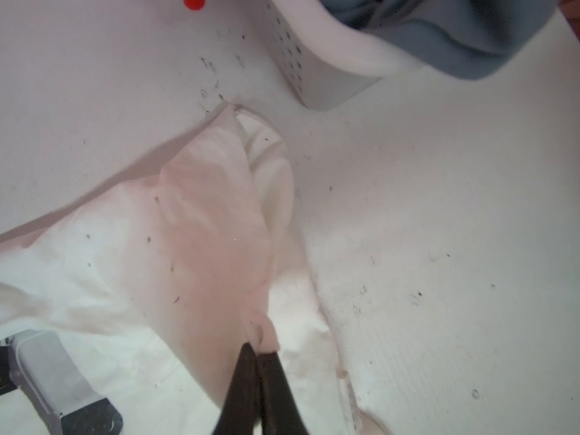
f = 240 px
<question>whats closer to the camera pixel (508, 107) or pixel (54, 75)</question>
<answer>pixel (54, 75)</answer>
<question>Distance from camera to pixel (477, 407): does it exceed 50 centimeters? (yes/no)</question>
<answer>no</answer>
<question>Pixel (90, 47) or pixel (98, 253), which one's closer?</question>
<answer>pixel (98, 253)</answer>
